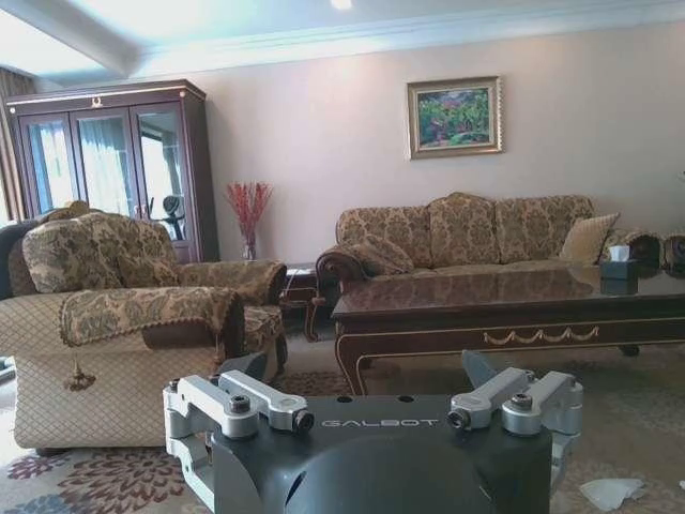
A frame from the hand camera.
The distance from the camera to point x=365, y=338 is 1.7 metres.
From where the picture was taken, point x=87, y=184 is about 3.5 metres away.
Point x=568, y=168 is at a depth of 3.5 metres.
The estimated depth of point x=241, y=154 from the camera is 3.7 metres.
